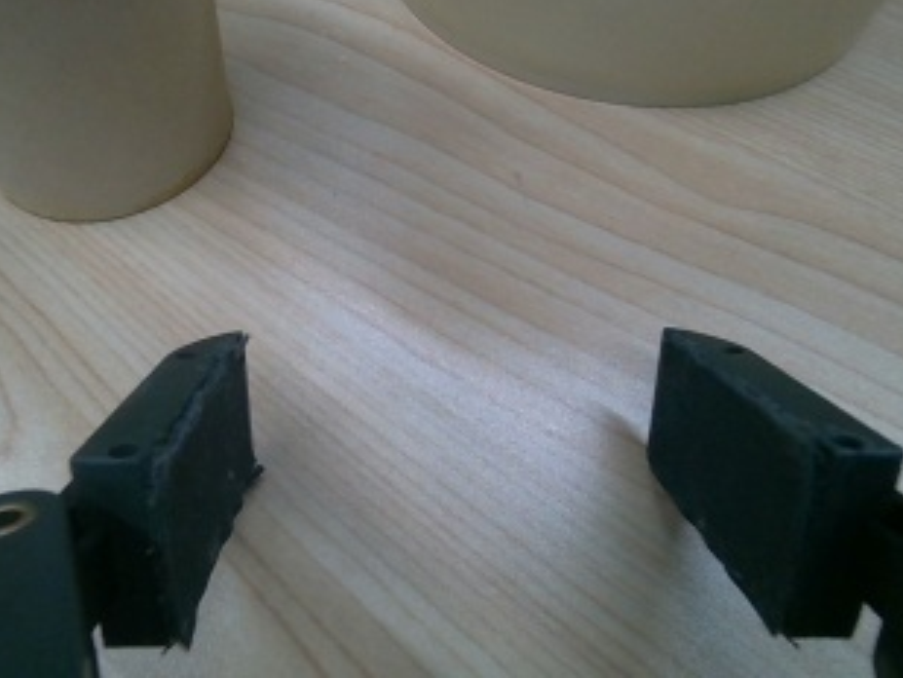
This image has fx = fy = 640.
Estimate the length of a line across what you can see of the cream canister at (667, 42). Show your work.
Actual span ≈ 9.6 cm
Opposite edges: (445, 42), (854, 42)
Span in pixels = 854 − 445 = 409 px
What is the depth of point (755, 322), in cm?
11.8
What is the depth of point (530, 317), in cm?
11.9
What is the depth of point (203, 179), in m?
0.136
